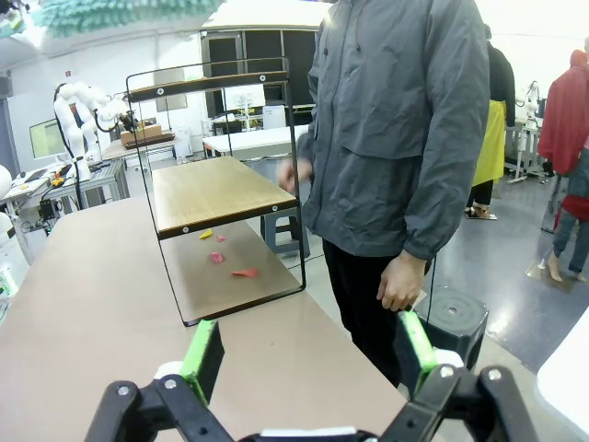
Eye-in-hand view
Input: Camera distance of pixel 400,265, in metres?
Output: approximately 0.545 metres
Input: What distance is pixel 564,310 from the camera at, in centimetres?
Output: approximately 144.8 centimetres
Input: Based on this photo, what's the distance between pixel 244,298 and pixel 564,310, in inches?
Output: approximately 76.4 inches
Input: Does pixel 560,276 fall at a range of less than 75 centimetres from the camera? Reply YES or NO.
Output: NO
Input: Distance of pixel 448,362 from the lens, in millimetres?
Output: approximately 99 millimetres
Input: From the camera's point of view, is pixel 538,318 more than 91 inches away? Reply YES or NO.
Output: NO
